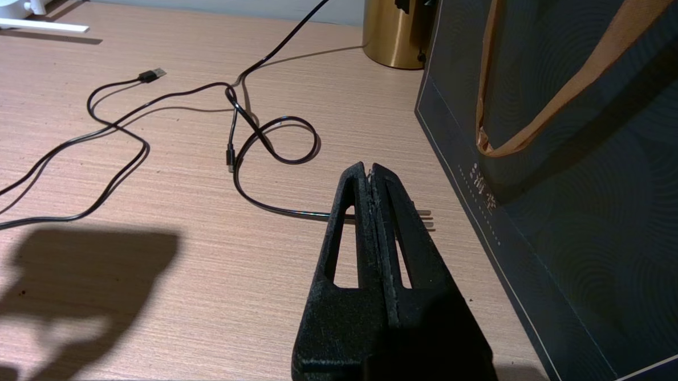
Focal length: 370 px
Between the surface at (x=472, y=219) and the surface at (x=506, y=47), the one lying at greater depth is the surface at (x=472, y=219).
From where the picture was taken, the surface at (x=149, y=207) is about 34.6 cm away.
The surface at (x=22, y=221) has a depth from the camera of 33.1 cm.
The estimated depth of the surface at (x=529, y=307) from the camera is 28.3 cm.
Along the camera's viewing axis, the surface at (x=275, y=272) is 30.7 cm out.
